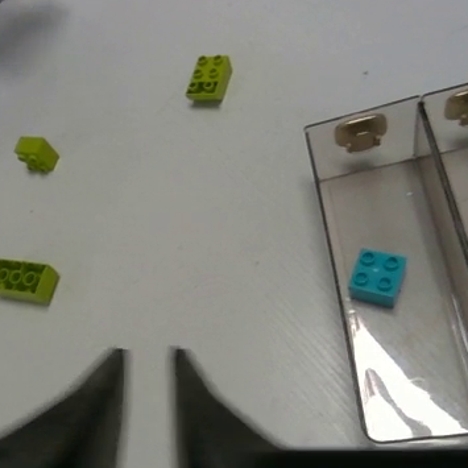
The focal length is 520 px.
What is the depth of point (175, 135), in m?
0.504
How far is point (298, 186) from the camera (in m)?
0.433
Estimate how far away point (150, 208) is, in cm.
47.9
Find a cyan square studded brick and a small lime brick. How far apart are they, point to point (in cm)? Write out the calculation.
Cyan square studded brick: at (376, 280), depth: about 35.7 cm
Small lime brick: at (30, 282), depth: about 47.9 cm
Offset in the image plane: about 27.2 cm
Depth offset = 47.9 - 35.7 = 12.2 cm
Total distance = sqrt(offset in the image plane^2 + depth offset^2) = sqrt(27.2^2 + 12.2^2) = 29.8 cm
